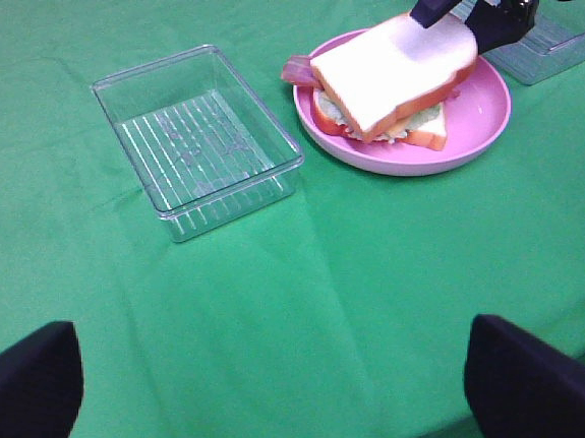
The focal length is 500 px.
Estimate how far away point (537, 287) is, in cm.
40.0
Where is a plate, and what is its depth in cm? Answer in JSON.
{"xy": [481, 107], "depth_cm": 51.1}
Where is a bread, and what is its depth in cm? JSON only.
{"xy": [393, 71], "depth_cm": 46.6}
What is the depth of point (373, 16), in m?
0.633
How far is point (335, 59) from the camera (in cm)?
49.0
